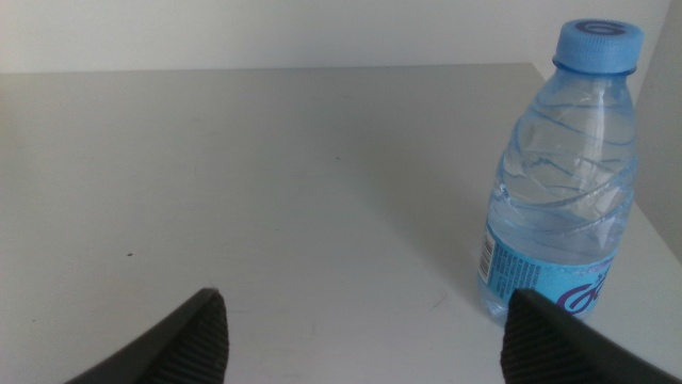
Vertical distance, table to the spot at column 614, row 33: 17 cm.
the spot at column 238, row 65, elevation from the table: 0 cm.
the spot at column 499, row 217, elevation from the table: 7 cm.
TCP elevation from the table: 14 cm.
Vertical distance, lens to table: 23 cm.
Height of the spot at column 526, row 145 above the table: 12 cm.
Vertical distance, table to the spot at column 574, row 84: 15 cm.
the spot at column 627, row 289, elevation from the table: 0 cm.
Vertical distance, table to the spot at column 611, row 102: 14 cm.
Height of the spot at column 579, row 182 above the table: 11 cm.
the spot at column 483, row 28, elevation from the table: 5 cm.
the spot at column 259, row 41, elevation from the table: 3 cm.
